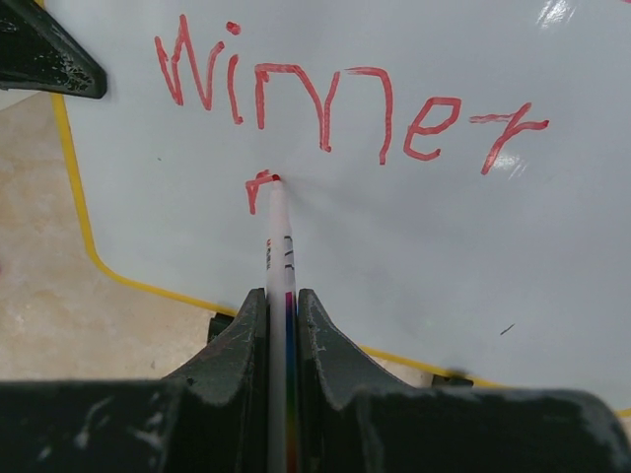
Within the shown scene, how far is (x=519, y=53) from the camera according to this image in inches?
5.68

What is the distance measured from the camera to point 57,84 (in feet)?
0.559

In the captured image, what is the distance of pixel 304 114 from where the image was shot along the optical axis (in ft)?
0.564

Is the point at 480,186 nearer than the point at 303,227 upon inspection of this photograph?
Yes

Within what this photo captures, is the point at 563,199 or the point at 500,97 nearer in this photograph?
the point at 500,97

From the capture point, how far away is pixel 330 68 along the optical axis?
6.22 inches

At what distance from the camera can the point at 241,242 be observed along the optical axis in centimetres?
22.6

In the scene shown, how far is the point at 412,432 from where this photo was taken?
33mm

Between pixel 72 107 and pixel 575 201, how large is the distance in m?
0.220

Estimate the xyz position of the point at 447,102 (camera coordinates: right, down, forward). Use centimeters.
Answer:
(4.8, -4.9, 15.9)

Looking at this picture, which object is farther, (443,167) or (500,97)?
(443,167)

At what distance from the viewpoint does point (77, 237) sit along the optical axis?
0.947ft

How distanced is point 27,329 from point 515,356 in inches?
12.38

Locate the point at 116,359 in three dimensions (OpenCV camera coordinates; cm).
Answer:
(-13.6, 8.4, 28.5)

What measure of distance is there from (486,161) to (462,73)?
0.038 metres

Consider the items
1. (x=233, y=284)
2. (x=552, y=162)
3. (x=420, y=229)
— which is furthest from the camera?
(x=233, y=284)

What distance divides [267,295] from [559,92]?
0.401ft

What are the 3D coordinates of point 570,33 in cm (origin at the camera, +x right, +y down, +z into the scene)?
(8.1, -6.5, 13.8)

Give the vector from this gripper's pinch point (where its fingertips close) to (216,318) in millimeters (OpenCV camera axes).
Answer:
(-53, 30, 116)

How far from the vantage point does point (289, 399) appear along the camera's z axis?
3.75 inches

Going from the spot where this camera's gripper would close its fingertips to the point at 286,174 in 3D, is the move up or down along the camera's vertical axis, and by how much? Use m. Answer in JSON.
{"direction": "up", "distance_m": 0.049}

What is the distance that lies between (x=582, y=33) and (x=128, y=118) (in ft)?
0.575

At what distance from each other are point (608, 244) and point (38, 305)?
1.099ft

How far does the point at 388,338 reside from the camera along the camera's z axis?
256mm

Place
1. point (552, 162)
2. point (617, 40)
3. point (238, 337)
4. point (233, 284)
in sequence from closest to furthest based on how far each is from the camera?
point (238, 337) → point (617, 40) → point (552, 162) → point (233, 284)

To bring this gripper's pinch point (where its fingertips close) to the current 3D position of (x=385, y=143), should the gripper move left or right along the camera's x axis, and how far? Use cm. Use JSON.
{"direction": "right", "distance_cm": 3.8}

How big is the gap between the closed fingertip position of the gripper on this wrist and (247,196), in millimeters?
69
